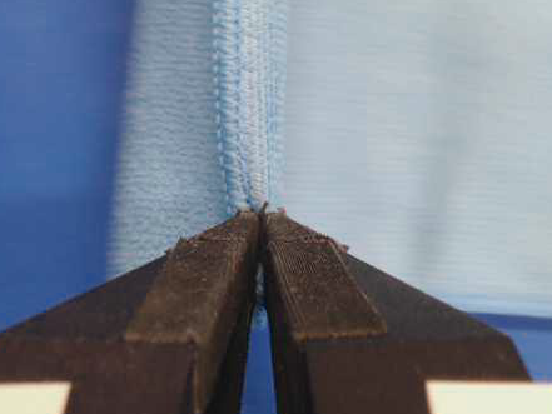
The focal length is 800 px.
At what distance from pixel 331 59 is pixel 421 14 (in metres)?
0.03

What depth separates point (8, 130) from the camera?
7.95 inches

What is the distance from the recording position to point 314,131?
20.1 centimetres

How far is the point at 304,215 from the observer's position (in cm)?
20.0

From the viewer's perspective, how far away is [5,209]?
0.653 ft

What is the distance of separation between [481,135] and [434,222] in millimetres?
24

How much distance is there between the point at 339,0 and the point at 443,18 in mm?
27

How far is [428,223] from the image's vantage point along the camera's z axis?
0.20m

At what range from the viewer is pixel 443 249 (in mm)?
200

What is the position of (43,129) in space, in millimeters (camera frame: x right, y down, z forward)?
(-59, -20, 202)

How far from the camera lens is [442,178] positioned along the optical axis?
20.2 centimetres

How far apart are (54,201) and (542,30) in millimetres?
131

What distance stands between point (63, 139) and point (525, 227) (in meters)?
0.12

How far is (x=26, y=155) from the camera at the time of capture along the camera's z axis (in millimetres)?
201

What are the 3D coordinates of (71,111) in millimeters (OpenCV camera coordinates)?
(-52, -24, 202)

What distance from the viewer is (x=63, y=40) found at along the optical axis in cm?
20.5

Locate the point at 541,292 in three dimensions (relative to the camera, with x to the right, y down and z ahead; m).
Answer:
(0.065, 0.021, 0.197)

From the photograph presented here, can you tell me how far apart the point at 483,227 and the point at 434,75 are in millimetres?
40
